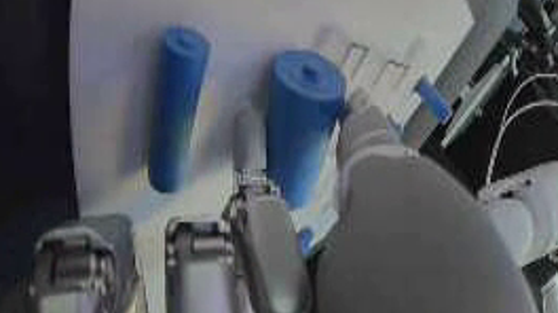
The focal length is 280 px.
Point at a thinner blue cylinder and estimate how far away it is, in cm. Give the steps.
Position in the image: (174, 106)
Opposite edges: (164, 190), (187, 29)
Size in pixels = √((187 − 164)² + (190 − 29)²) = 163 px
Actual size ≈ 4.7 cm
Distance = focal length × actual size ÷ size in pixels = 280 × 4.7 ÷ 163 = 8.1 cm
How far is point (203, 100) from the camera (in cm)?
10.4
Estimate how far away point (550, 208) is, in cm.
32.8
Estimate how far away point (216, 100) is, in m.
0.109
